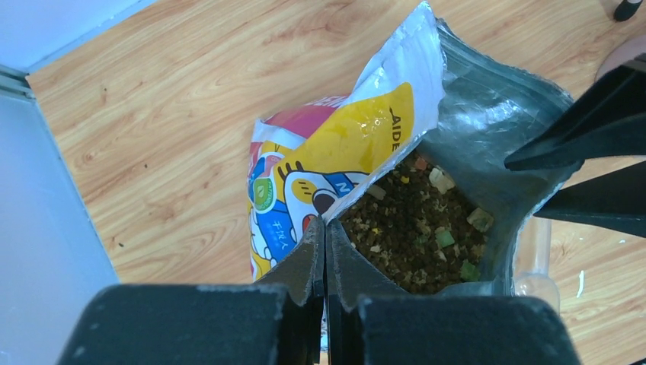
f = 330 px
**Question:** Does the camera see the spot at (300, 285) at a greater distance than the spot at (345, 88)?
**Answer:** Nope

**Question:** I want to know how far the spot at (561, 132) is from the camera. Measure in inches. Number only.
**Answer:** 7.4

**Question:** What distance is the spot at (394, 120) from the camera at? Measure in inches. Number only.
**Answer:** 6.8

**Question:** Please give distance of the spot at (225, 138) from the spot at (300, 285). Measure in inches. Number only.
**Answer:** 16.0

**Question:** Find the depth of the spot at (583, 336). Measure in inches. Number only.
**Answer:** 15.9

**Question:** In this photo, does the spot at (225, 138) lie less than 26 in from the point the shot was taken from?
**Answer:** Yep

